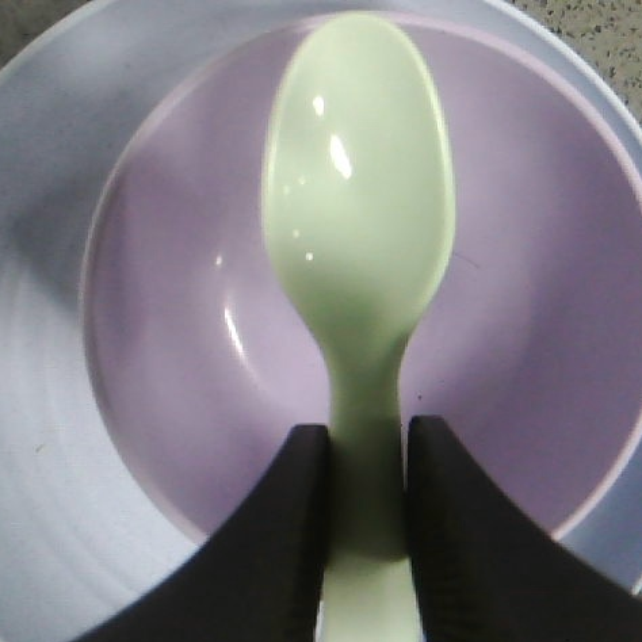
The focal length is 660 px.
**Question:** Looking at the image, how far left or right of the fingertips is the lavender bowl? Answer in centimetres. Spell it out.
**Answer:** five centimetres to the right

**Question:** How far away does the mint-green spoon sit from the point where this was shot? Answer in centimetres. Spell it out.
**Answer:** twelve centimetres

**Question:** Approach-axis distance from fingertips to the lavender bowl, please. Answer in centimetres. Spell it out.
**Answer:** seven centimetres

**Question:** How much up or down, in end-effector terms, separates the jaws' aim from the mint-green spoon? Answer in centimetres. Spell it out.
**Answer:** five centimetres up

